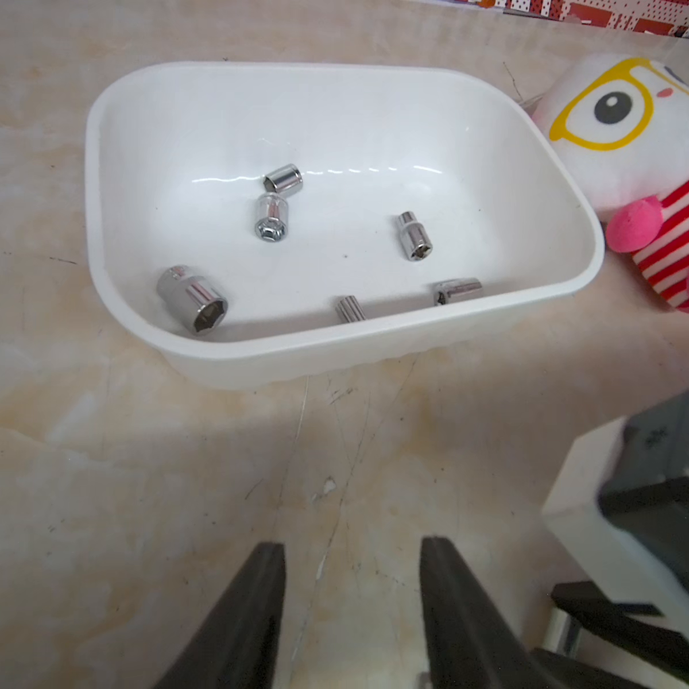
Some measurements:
Question: If this photo were rotated 180 degrees, which would then sit nearer the top edge, the plush doll seen at [622, 120] or the small chrome socket seen at [190, 295]?
Answer: the small chrome socket

Question: With the camera turning rightward, would whatever is at the centre of the current view leave the shot earlier or later than the small chrome socket seen at [190, 295]?
Answer: later

Question: If this image is rotated 90 degrees counterclockwise, would the small chrome socket seen at [190, 295] end up above or below the gripper?
Answer: below

Question: Would you be wrong to say the plush doll seen at [622, 120] is in neither the centre nor the right of the picture?
Answer: yes

